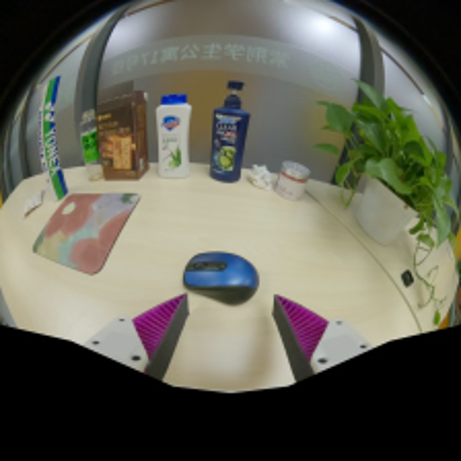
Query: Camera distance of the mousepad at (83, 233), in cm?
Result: 24.6 cm
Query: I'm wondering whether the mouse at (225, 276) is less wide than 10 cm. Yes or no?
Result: Yes
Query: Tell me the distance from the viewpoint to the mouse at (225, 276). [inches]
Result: 7.8 in
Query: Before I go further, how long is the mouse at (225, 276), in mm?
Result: 88 mm
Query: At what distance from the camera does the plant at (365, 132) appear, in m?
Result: 0.201 m
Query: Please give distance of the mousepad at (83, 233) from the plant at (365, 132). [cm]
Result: 52.8 cm
